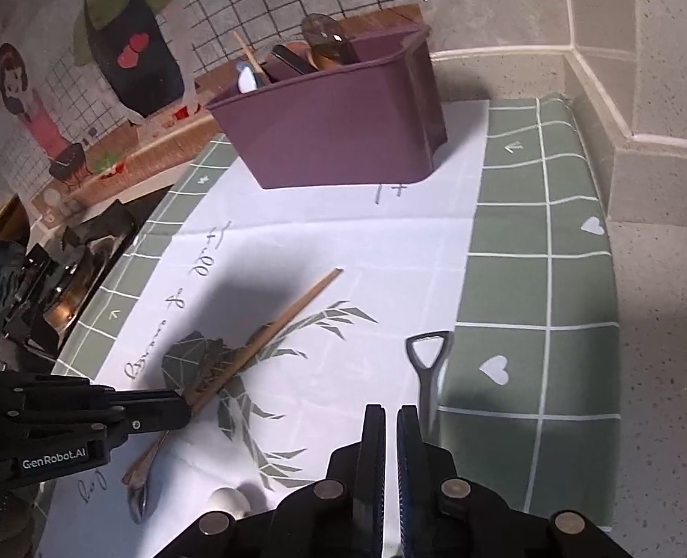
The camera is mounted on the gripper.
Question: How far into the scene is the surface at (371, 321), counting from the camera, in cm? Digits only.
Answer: 20.5

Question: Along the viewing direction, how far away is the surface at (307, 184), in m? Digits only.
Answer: 0.328

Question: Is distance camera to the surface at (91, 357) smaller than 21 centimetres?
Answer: No.

